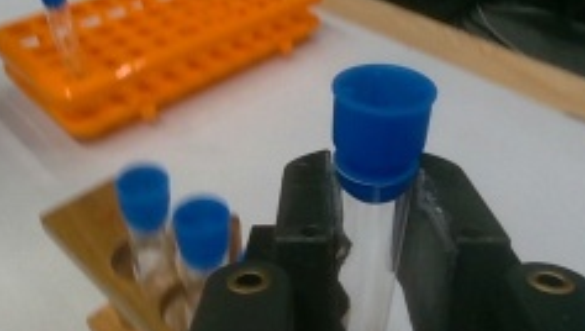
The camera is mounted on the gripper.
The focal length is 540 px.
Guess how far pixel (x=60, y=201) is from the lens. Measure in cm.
I'd say 33.8 cm.

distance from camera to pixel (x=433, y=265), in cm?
Estimated at 7.7 cm.

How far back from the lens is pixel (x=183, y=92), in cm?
About 42.5 cm from the camera.

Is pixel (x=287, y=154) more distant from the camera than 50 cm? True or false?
false

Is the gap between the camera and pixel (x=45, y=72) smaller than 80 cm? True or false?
true

